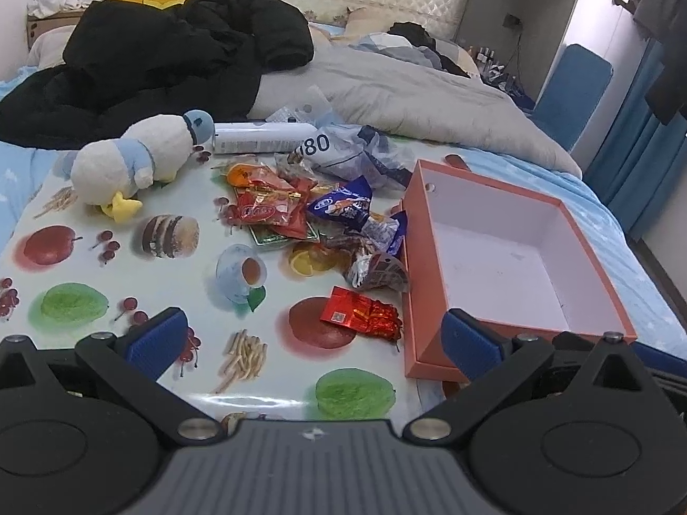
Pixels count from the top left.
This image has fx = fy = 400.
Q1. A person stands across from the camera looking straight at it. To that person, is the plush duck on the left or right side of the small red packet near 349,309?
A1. right

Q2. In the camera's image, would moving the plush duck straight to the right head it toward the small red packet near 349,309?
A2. yes

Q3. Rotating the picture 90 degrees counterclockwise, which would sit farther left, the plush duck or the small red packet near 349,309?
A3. the plush duck

